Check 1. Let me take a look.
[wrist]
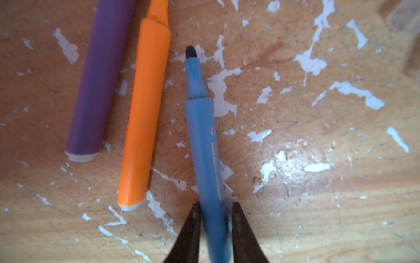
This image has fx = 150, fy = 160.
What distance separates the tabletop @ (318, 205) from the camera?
3.7 inches
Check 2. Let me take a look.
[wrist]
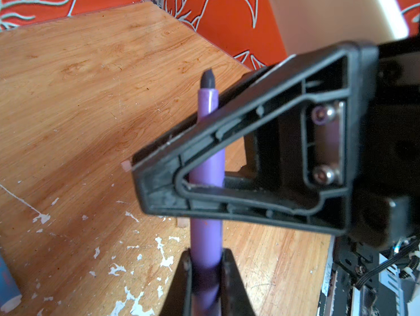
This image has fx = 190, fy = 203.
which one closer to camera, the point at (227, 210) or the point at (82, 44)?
The point at (227, 210)
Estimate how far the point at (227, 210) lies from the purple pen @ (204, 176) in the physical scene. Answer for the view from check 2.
0.6 inches
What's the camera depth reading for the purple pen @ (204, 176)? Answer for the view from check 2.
3.0 inches
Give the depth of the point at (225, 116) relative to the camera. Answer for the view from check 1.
3.5 inches
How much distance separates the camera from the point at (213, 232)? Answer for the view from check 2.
3.2 inches
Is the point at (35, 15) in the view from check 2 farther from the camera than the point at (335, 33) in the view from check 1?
Yes
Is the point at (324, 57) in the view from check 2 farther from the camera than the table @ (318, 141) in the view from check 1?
No
